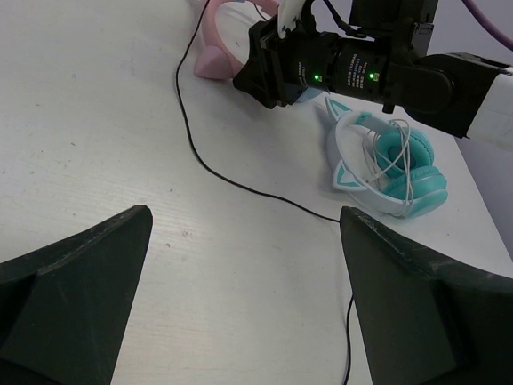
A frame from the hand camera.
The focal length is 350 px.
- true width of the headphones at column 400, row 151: 18 centimetres
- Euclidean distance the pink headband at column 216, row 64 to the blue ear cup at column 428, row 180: 33 centimetres
